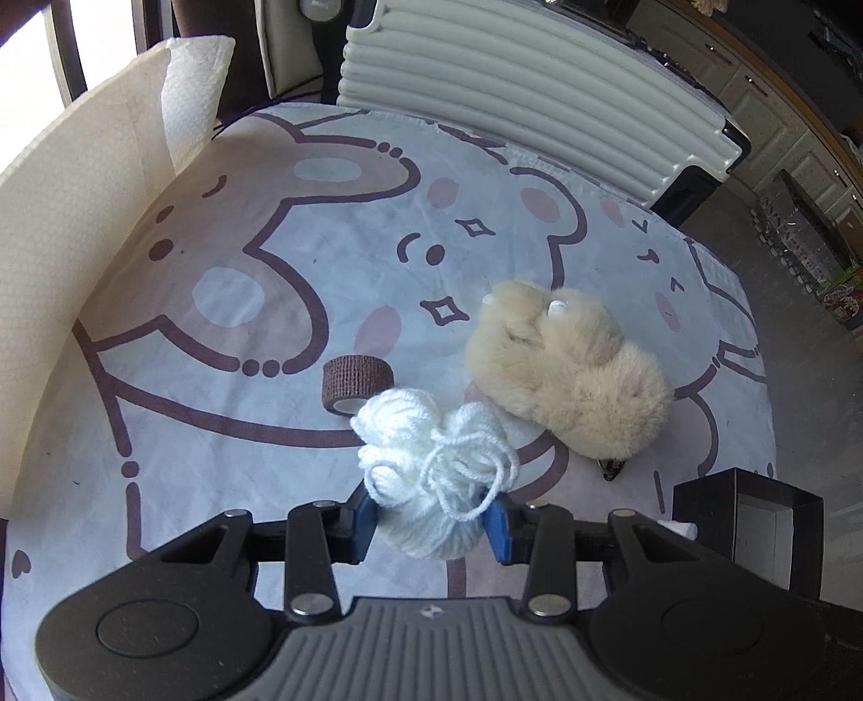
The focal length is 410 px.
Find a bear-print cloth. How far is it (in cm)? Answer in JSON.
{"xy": [270, 270], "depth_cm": 27.7}
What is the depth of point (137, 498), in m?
0.201
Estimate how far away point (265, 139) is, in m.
0.332
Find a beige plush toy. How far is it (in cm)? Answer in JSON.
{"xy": [567, 367], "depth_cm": 23.5}
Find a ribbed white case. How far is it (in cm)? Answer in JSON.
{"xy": [529, 87], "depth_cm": 32.1}
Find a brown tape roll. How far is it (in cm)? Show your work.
Position in the image: (356, 386)
Opposite edges: (322, 386), (394, 386)
Size in pixels = 394 - 322 = 72 px
True size ~ 4.1 cm
Distance from the camera = focal length * true size / size in pixels = 410 * 4.1 / 72 = 23.3 cm
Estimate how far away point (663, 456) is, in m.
0.295
